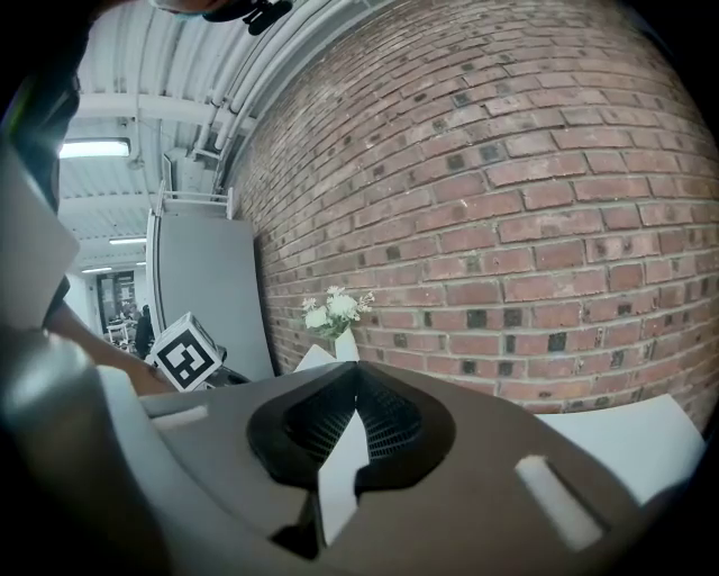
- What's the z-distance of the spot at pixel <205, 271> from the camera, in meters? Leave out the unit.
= 0.649
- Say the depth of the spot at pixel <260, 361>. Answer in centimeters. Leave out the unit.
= 82.9
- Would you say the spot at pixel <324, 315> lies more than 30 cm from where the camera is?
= yes
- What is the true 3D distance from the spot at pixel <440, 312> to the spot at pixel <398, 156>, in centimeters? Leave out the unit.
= 41.5
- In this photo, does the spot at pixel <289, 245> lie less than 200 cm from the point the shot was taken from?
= yes
